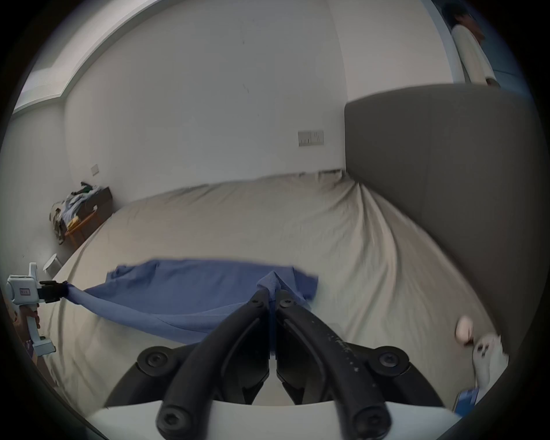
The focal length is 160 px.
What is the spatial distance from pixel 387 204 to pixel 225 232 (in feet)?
2.219

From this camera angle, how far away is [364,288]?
0.307 metres

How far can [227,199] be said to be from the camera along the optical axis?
0.848 metres

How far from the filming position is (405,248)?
37.7cm

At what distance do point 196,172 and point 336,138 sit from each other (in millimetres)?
1042

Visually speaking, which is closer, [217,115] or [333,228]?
[333,228]

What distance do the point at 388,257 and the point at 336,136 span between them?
93.2 cm

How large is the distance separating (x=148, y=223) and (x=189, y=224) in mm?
327

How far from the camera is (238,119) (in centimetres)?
94.2

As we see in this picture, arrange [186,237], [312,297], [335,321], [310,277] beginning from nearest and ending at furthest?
[335,321] < [312,297] < [310,277] < [186,237]

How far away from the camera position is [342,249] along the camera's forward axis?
0.426 meters

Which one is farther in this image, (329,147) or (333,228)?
(329,147)

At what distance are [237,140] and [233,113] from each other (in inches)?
7.51

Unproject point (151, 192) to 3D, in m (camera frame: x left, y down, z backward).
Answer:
(1.091, -0.247, -1.176)

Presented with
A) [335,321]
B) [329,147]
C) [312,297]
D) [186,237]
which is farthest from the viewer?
[329,147]

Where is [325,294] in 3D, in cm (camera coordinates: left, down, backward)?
(-10.7, 15.7, -31.3)

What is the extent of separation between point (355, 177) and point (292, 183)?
406mm

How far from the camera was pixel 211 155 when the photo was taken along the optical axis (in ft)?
3.463

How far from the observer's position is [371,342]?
0.202 meters

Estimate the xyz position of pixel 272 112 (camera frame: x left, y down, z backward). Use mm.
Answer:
(19, -699, -924)

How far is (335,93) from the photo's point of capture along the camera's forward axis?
2.757 feet

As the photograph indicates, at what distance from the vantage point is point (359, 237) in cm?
45.8

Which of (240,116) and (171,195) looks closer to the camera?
(240,116)
